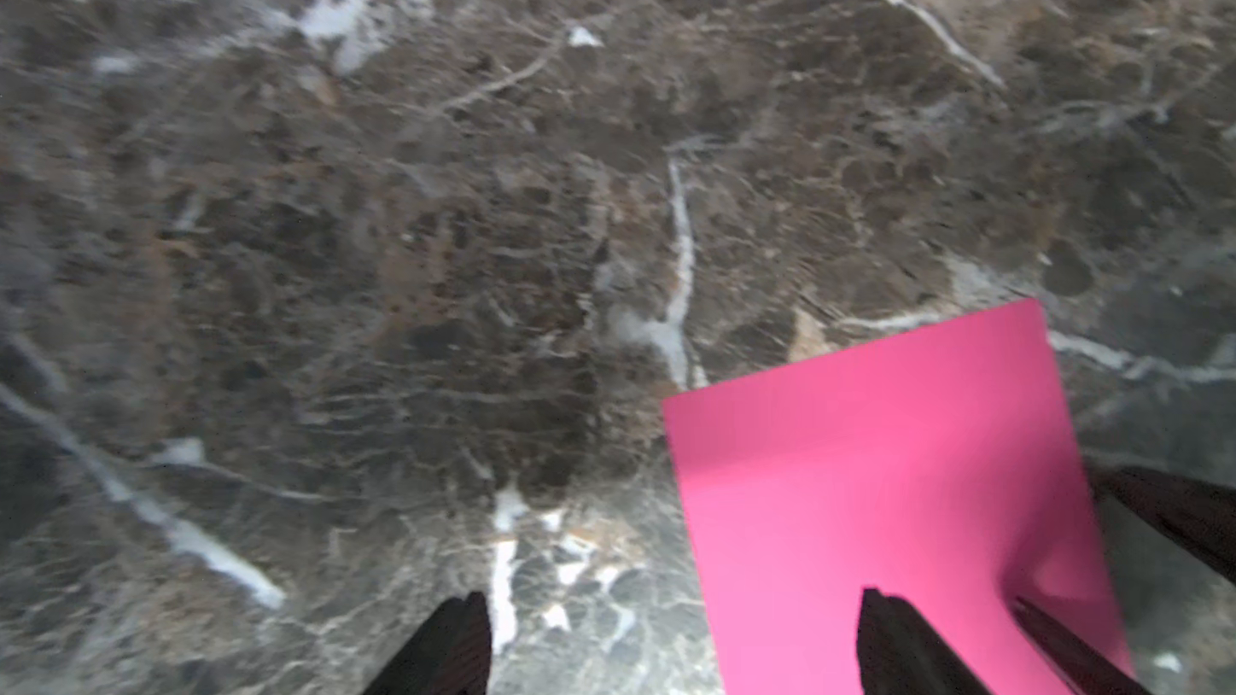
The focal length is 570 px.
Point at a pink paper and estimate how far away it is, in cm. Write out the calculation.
Pixel: (881, 466)
Opposite edges: (709, 620), (1096, 527)
Size in pixels = √((1096 - 709)² + (620 - 527)²) = 398 px
Physical size ≈ 11.7 cm
Distance from the camera = focal length × physical size / size in pixels = 570 × 11.7 / 398 = 16.8 cm
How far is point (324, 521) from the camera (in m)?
0.142
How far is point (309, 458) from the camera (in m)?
0.142
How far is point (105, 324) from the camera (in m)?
0.139
